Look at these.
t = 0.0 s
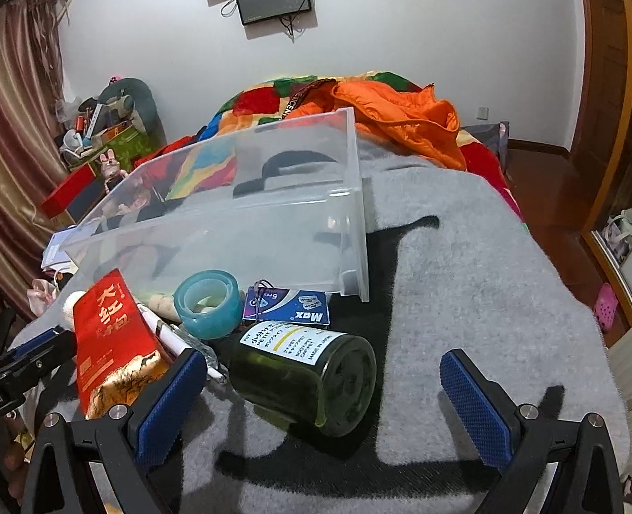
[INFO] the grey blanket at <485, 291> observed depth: 15.1 cm
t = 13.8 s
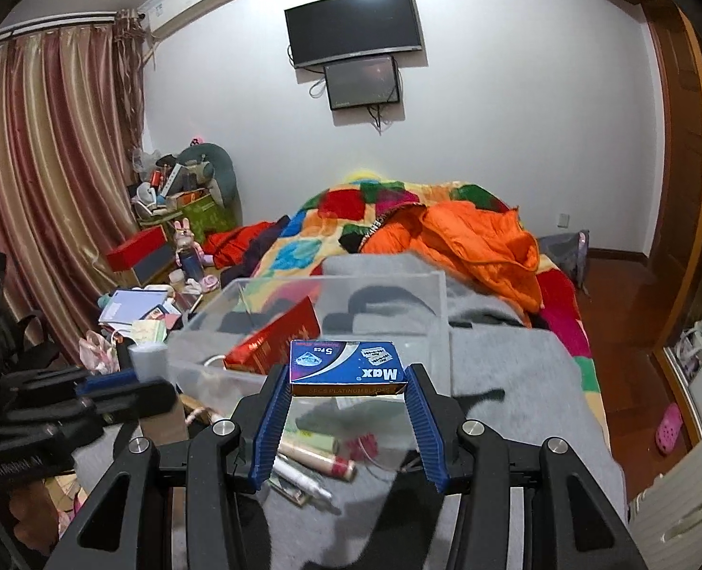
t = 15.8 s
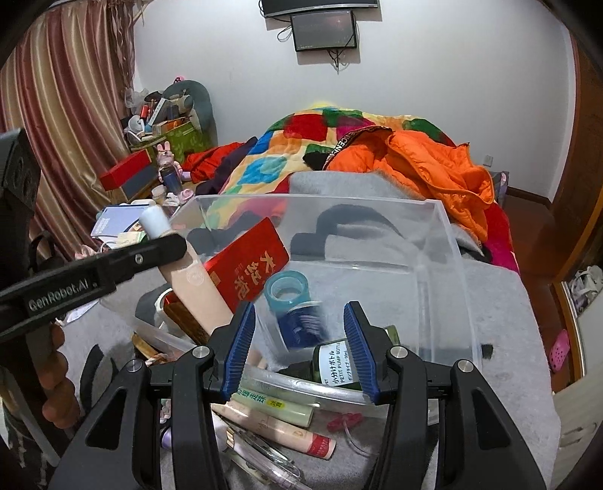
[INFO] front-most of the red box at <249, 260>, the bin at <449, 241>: the bin
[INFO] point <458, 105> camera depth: 108.0 cm
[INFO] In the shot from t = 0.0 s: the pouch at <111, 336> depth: 12.0 cm
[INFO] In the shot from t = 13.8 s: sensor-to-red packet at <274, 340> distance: 27.9 cm
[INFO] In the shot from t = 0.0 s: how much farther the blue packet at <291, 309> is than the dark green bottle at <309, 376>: 7.1 cm
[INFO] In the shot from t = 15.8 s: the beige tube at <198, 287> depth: 14.3 cm
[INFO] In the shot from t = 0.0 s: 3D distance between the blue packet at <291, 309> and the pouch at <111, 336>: 10.7 cm
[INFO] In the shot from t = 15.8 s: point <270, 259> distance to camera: 22.6 cm
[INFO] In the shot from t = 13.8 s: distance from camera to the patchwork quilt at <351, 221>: 88.1 cm
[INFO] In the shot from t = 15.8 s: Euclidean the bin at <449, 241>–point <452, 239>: 0.3 cm
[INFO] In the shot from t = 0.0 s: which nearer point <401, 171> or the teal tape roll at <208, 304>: the teal tape roll at <208, 304>
